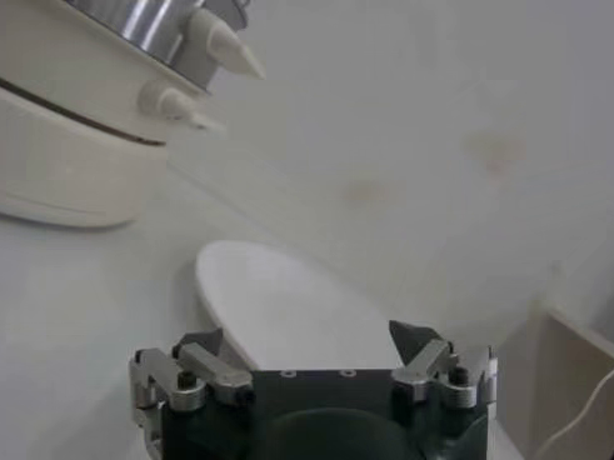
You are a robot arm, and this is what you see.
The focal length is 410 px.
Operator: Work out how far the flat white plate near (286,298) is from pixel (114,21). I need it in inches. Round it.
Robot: My estimate is 12 inches.
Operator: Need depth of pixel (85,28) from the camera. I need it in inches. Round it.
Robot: That's 10 inches.
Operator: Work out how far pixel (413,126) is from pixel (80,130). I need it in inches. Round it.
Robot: Just about 22 inches.
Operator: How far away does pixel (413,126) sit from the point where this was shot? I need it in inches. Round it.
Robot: I'd estimate 28 inches.
